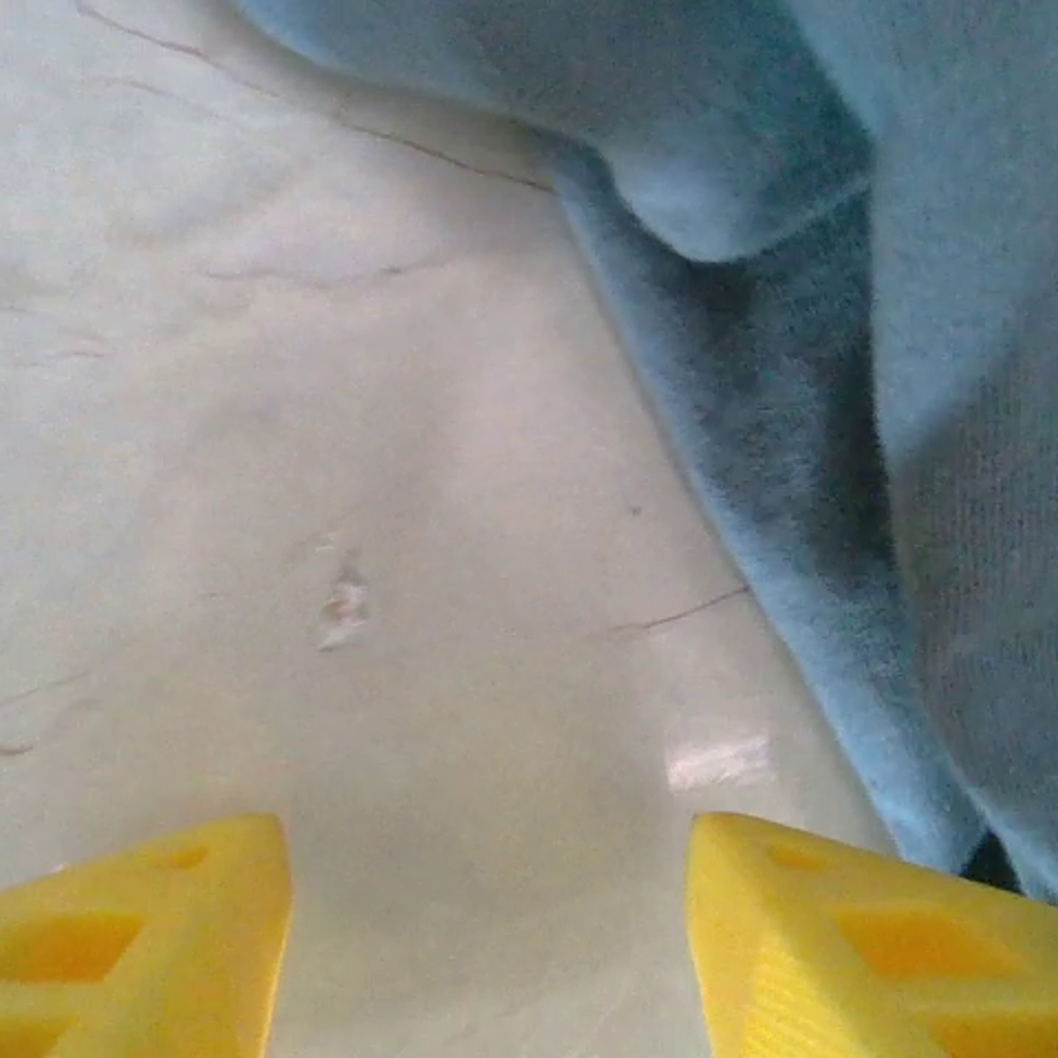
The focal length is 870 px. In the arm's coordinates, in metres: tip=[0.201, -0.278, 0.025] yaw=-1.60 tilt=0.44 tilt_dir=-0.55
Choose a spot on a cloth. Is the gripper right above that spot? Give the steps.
Cloth: pixel (884, 230)
Where the gripper would land: (468, 826)
Gap right in the image ~ 0.042 m
Gap up in the image ~ 0.066 m
Image right, in the arm's axes = (cos(yaw), sin(yaw)) = (cos(-1.60), sin(-1.60)) = (-0.029, -1.000)
Image up, in the arm's axes = (-sin(yaw), cos(yaw)) = (1.000, -0.029)
Move = gap right * image right + gap up * image up = 0.042 * (-0.029, -1.000) + 0.066 * (1.000, -0.029) = (0.065, -0.044) m
New position = tip + move = (0.201, -0.278) + (0.065, -0.044) = (0.266, -0.322) m
Length of the move = sqrt(0.065**2 + (-0.044)**2) = 0.078 m
Lined up (within 0.02 m)? 0.078 >= 0.02, so no
